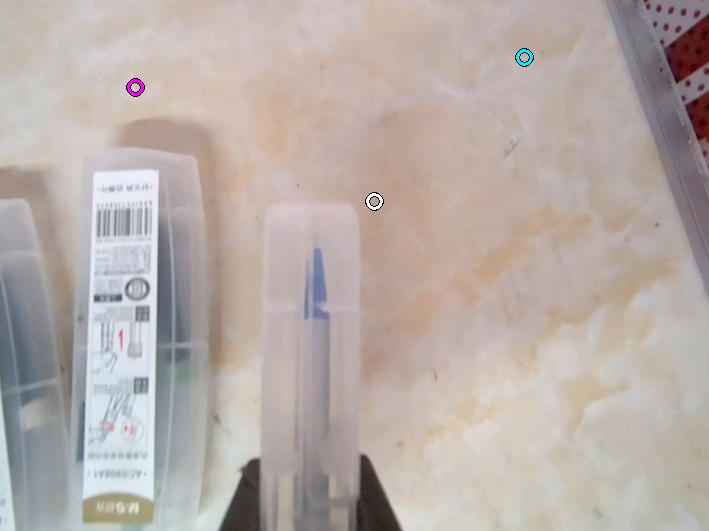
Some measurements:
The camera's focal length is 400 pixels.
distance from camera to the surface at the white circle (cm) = 16.2
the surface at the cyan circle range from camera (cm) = 18.1
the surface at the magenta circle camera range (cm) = 15.8
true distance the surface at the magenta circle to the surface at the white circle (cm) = 11.0
